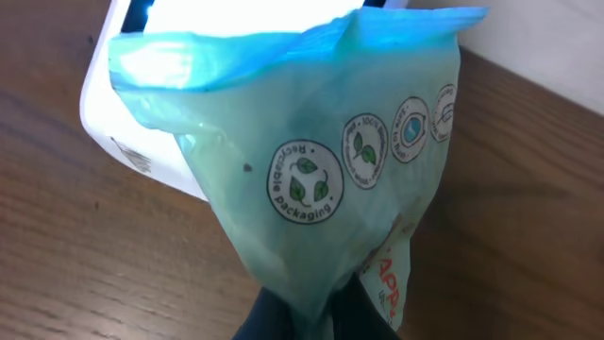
**Where along the depth axis is the soft blue-green packet seen at (x=311, y=170), counting from the camera? Answer in mm.**
68 mm.

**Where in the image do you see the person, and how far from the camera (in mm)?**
I can't see the person here.

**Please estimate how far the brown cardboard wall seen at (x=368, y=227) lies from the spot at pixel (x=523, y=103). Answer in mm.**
I can't tell, because I don't see any brown cardboard wall.

